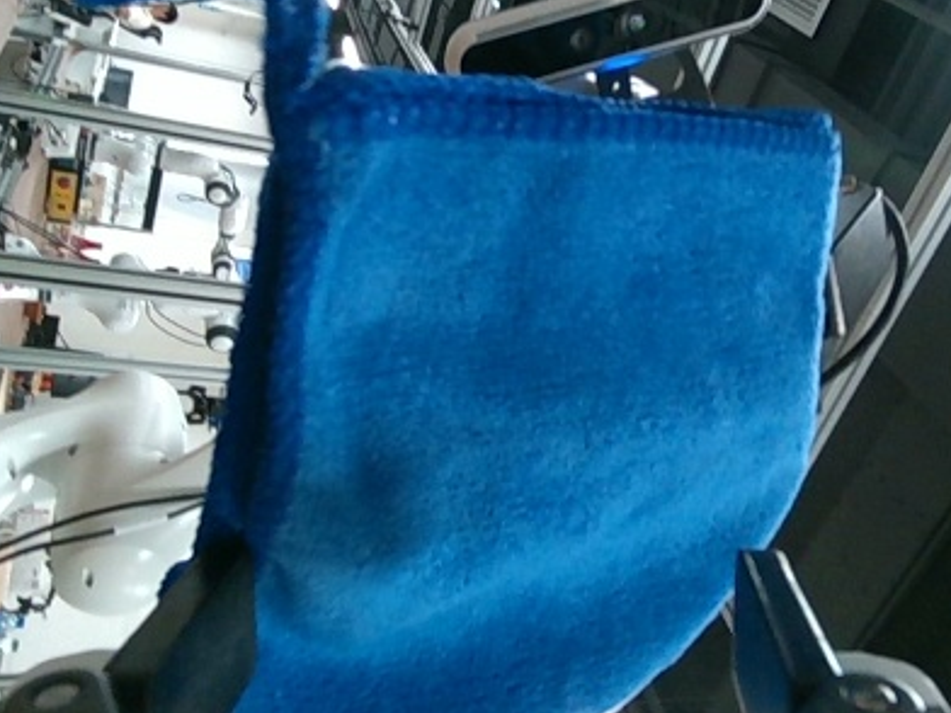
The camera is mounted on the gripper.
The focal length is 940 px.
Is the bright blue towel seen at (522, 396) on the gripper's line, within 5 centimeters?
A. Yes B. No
A
